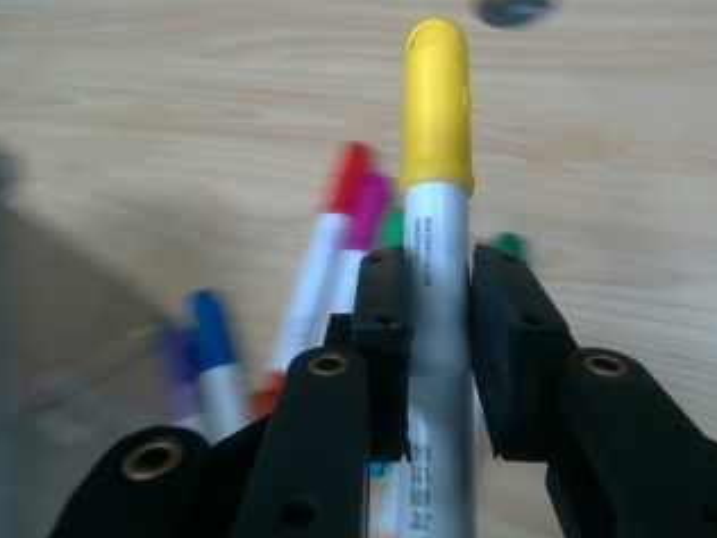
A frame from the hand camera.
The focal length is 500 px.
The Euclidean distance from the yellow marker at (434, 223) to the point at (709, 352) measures 15.1 centimeters.
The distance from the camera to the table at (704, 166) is 21.3 centimeters.
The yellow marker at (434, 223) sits 10.4 centimeters from the camera.
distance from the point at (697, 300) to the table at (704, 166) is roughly 6.6 centimeters
